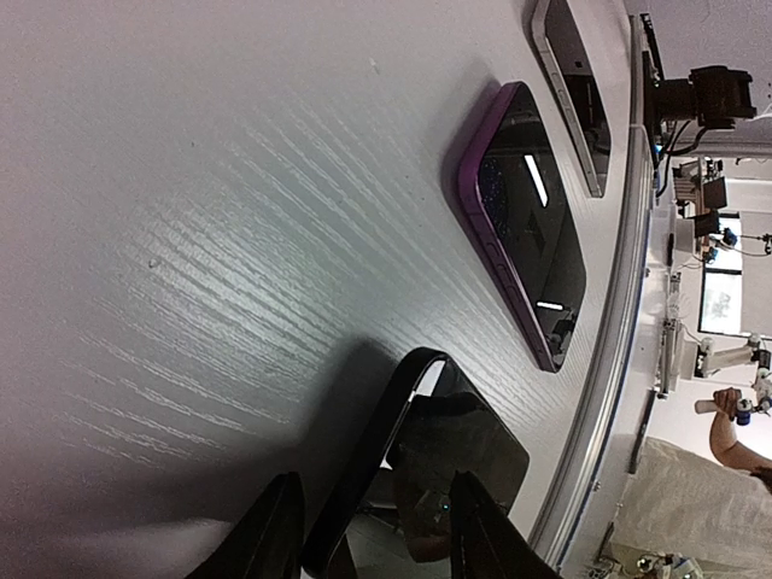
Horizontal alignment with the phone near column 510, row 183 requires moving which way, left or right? I'd say right.
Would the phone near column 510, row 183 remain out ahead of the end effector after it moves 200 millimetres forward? No
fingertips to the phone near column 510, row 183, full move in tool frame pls Go 51 millimetres to the right, 59 millimetres up and 86 millimetres forward.
